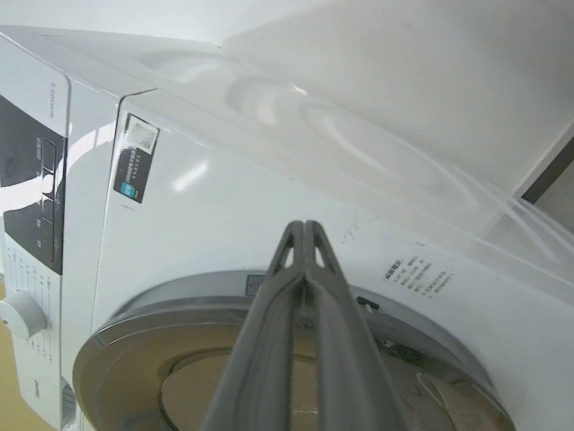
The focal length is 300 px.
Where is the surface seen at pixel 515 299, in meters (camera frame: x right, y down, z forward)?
(0.185, 0.067, 0.225)

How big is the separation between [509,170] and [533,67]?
22.5cm

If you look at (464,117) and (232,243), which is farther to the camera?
(464,117)

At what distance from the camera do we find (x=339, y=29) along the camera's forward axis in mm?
602

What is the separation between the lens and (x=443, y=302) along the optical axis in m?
0.234

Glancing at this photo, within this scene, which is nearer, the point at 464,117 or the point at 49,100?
the point at 49,100

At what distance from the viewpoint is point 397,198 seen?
10.41 inches

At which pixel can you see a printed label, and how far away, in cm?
(417,275), 22.6 cm

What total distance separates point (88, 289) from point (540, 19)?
2.841ft

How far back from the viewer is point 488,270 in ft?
0.720

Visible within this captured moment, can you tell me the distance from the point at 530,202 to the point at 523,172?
0.247 ft

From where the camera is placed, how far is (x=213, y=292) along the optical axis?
9.46 inches

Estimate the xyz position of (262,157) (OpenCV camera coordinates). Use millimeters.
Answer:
(-17, -43, 215)

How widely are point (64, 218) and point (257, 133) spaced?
190 mm

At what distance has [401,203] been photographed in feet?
0.821

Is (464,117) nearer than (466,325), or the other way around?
(466,325)

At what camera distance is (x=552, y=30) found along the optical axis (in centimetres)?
52.9

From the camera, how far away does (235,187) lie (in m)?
0.214

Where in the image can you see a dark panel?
[31, 191]
